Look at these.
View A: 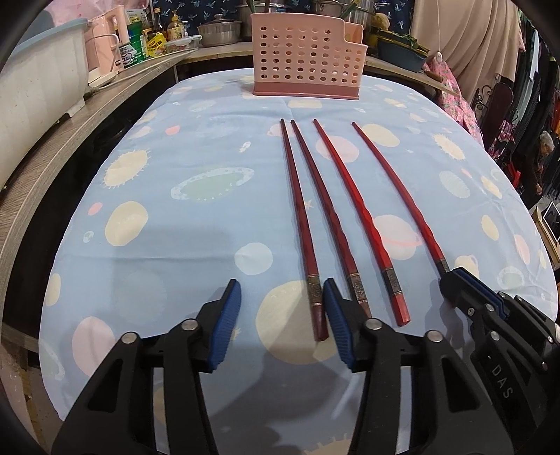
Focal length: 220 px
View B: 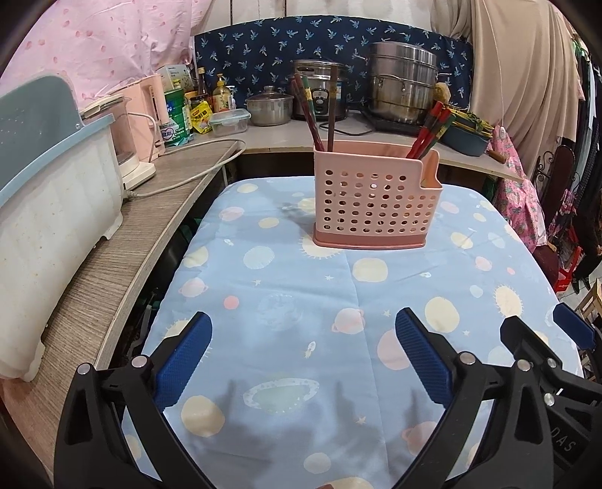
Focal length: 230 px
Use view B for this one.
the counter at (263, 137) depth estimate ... 682 mm
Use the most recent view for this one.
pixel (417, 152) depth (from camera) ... 246 mm
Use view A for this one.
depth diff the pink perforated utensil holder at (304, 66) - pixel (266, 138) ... 47 mm
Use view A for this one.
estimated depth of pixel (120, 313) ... 108 mm
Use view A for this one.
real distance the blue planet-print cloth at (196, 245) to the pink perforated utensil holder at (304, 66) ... 306 mm
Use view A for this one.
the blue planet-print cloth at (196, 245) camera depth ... 143 mm
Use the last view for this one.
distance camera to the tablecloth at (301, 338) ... 240 mm
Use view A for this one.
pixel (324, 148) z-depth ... 211 mm
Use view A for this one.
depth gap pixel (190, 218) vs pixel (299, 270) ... 22 mm
